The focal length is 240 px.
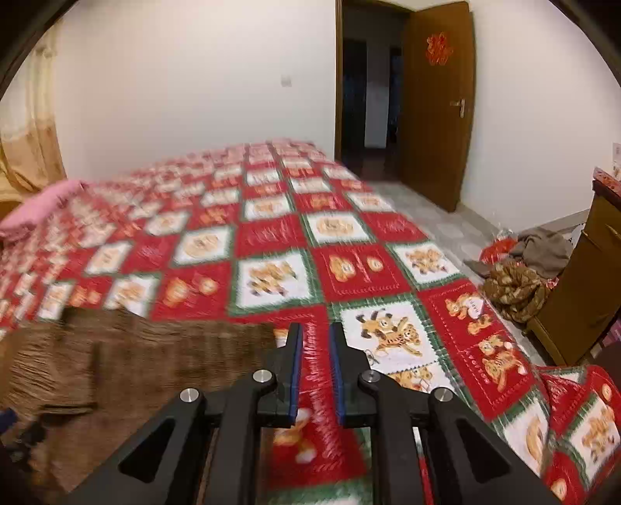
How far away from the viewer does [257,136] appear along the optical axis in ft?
5.538

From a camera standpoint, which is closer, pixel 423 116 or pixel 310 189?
pixel 310 189

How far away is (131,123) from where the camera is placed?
1.201 meters

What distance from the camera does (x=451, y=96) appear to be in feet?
4.303

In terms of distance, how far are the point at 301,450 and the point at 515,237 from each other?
167.5 centimetres

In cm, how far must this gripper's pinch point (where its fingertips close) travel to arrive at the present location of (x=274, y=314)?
8.3

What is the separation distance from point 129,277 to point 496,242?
5.633 ft

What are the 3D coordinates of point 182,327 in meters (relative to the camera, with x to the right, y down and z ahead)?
(-0.113, 0.052, 0.180)

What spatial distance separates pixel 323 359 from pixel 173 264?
209 millimetres

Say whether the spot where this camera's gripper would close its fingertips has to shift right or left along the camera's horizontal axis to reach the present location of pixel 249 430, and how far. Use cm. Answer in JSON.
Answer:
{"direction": "left", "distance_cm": 1.8}

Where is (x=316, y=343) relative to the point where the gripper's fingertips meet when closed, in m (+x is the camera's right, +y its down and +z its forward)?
(0.002, 0.023, 0.053)

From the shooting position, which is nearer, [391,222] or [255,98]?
[391,222]

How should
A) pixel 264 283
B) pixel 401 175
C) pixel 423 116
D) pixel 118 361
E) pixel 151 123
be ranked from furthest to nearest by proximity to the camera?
1. pixel 401 175
2. pixel 423 116
3. pixel 151 123
4. pixel 264 283
5. pixel 118 361

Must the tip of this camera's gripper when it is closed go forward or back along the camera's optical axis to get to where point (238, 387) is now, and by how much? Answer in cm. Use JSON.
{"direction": "back", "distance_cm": 6.1}

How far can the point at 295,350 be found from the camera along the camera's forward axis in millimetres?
93

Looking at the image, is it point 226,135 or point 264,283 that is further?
point 226,135

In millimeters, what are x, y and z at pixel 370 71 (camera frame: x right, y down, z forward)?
(895, -3031, 2683)

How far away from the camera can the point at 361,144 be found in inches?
132.34

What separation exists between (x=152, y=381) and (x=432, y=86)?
242.4 cm

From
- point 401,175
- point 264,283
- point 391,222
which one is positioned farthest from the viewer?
point 401,175

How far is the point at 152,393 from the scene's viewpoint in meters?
0.126

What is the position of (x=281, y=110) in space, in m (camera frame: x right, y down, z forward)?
(-0.254, -1.267, 1.619)

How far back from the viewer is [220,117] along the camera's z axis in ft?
4.896

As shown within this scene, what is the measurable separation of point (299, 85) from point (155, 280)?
197.2 centimetres

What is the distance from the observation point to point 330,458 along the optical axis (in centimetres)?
11.1

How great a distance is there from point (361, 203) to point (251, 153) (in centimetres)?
54.1

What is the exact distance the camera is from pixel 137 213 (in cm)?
39.4
